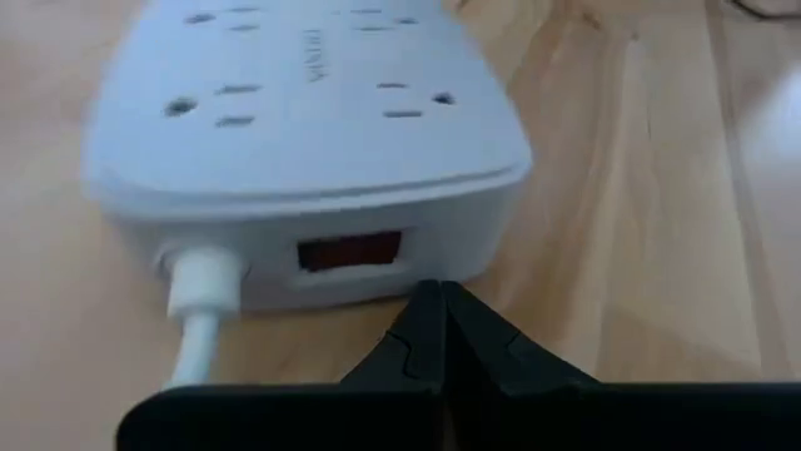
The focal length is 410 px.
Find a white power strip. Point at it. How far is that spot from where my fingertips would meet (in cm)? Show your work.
Where the fingertips would meet: pixel (441, 300), depth ≈ 11.0 cm
White power strip: pixel (307, 143), depth ≈ 8.3 cm
Forward = object depth - fingertip depth = 8.3 - 11.0 = -2.7 cm
Right of the fingertips ≈ -3.0 cm
Down from the fingertips ≈ -3.7 cm
Straight-line distance = √(forward² + right² + down²) = √((-2.7)² + (-3.0)² + (-3.7)²) = 5.5 cm
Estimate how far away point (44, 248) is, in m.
0.11
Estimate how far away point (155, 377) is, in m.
0.09
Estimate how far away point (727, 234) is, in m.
0.15
